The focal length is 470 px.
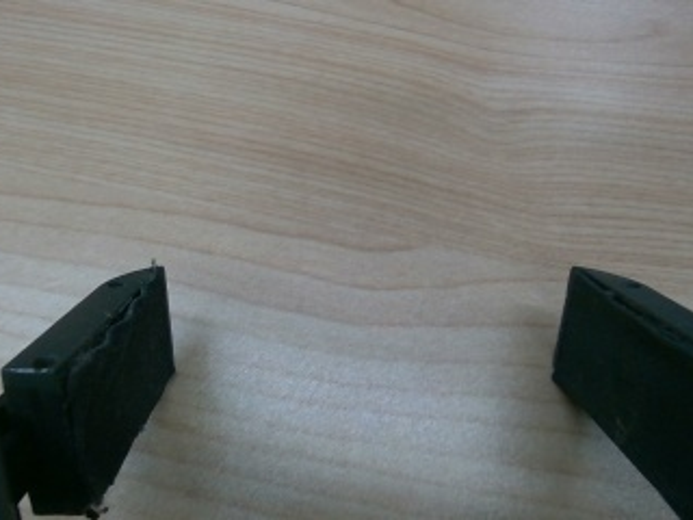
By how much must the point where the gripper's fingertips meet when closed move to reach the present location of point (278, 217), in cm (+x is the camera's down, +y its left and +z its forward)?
(-1.7, 2.0, 0.5)

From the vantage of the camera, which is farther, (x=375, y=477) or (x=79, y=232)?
(x=79, y=232)

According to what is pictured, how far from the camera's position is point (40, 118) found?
13.0 centimetres

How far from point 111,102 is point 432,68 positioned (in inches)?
3.73

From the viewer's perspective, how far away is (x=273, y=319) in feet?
0.348

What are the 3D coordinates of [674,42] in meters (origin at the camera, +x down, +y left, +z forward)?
(-0.067, -0.100, 0.148)

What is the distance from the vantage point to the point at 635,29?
151 millimetres

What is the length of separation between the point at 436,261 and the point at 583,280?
0.123ft

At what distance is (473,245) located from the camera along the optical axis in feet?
0.380

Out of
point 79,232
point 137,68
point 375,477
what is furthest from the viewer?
point 137,68

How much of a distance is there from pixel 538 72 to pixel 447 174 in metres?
0.048

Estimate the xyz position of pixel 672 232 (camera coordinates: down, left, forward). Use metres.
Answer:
(-0.007, -0.080, 0.119)

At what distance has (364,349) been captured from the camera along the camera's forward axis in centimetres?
10.4

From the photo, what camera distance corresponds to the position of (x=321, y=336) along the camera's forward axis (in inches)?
4.12

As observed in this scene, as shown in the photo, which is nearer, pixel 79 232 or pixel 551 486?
pixel 551 486

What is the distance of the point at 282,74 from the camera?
0.456 feet

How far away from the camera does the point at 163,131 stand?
129 millimetres

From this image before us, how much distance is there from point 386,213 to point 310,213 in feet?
0.062

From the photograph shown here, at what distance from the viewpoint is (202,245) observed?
0.114 metres

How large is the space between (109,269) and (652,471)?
4.42 inches

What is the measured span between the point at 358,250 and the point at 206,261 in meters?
0.037

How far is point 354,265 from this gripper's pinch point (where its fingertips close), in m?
0.005

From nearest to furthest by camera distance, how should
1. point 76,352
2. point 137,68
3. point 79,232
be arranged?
point 76,352 → point 79,232 → point 137,68

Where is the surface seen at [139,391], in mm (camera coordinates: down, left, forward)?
(21, 34, 74)

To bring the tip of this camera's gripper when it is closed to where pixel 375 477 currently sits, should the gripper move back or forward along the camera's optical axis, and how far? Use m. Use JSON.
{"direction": "back", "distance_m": 0.020}

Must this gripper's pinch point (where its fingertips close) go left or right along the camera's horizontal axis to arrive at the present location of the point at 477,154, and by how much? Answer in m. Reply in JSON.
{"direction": "right", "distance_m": 0.032}

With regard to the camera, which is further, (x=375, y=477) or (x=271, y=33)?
(x=271, y=33)
